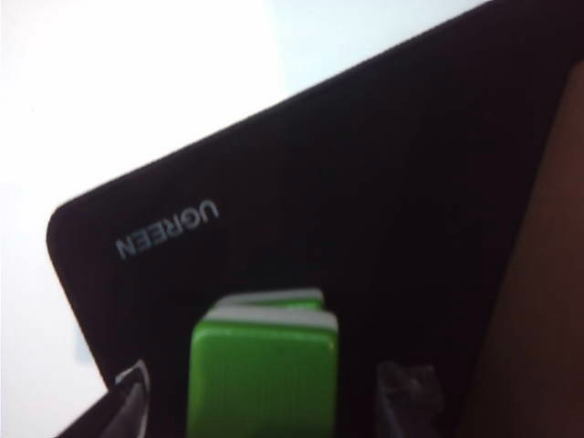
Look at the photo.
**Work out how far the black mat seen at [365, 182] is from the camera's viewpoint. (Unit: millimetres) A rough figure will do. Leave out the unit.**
131

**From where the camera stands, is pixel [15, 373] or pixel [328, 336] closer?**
pixel [328, 336]

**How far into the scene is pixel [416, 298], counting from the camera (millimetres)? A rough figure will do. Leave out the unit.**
131

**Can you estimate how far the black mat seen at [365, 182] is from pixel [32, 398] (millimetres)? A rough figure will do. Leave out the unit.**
137

